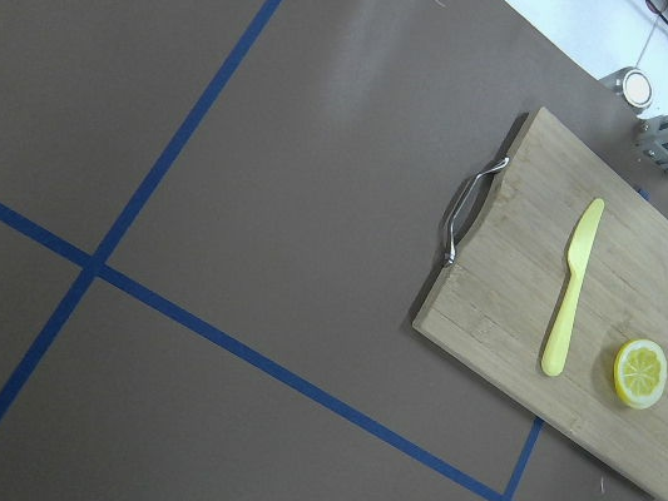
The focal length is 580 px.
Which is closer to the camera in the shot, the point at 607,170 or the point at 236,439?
the point at 236,439

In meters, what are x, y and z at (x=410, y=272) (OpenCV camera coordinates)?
(0.065, 0.019, 0.497)

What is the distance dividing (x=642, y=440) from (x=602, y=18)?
504mm

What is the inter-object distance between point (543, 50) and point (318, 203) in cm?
27.8

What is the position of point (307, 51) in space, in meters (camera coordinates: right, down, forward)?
(-0.021, -0.162, 0.476)

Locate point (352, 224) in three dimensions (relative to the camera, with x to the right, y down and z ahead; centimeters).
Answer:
(1.5, -2.1, 48.1)

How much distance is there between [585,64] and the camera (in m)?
0.711

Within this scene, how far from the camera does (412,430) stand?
1.604ft

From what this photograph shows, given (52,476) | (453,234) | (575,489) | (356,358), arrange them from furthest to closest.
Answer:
(575,489)
(453,234)
(356,358)
(52,476)

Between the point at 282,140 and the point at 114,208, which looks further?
the point at 282,140

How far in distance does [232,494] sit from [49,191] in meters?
0.256

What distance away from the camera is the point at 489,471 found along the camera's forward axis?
513 mm

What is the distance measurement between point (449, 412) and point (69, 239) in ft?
1.095

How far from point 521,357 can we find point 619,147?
244 millimetres

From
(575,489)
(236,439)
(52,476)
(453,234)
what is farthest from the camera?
(575,489)

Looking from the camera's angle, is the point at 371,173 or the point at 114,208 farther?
the point at 371,173

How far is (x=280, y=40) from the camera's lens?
46.8 cm

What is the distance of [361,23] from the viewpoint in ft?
1.622

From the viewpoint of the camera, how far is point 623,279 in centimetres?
56.1

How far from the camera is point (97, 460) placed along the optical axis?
40.2 cm

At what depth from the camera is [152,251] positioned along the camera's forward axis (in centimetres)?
42.3

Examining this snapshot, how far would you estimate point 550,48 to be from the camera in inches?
22.27

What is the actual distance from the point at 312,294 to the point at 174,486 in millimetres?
173
